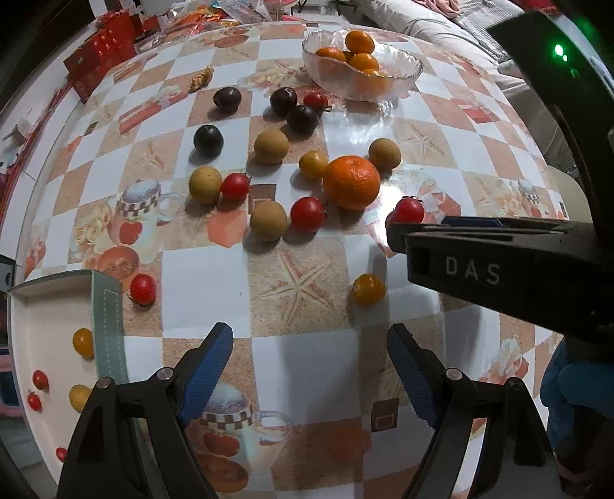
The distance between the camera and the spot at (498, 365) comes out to 142 millimetres.
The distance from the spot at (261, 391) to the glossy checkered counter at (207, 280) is 81 millimetres.
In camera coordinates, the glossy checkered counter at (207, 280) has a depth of 148 millimetres.
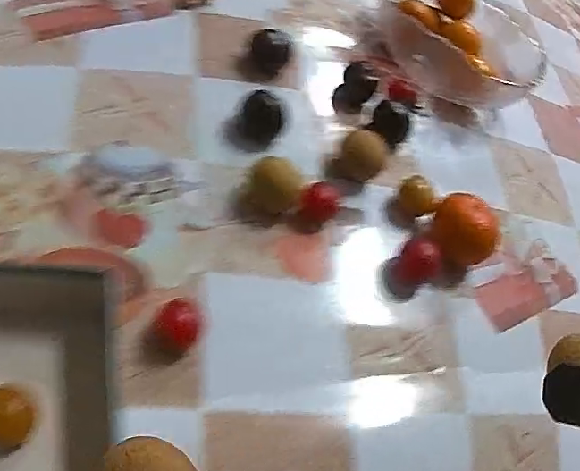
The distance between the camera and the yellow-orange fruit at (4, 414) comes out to 169 millimetres.
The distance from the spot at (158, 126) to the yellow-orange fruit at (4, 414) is 169 millimetres.
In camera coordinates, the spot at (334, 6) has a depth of 390 millimetres.
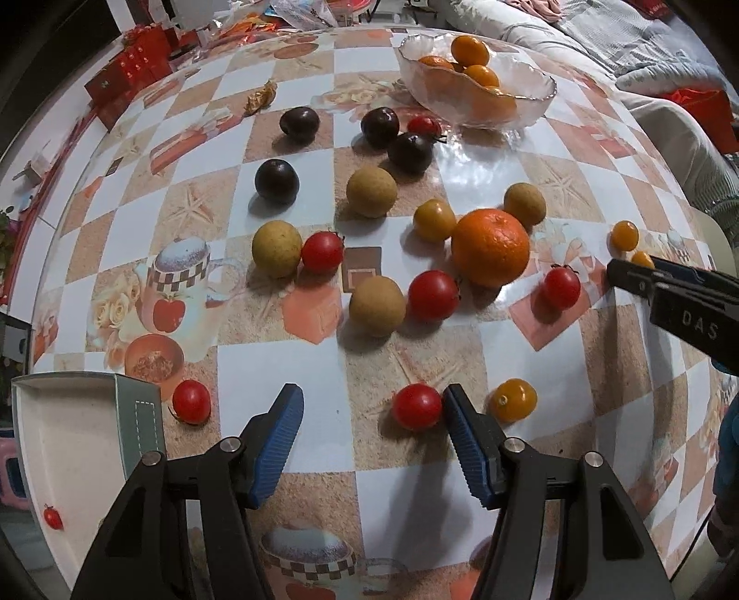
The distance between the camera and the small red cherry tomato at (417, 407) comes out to 106 millimetres.
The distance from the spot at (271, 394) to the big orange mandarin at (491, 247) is 118 millimetres.
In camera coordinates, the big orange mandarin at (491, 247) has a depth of 111 millimetres.
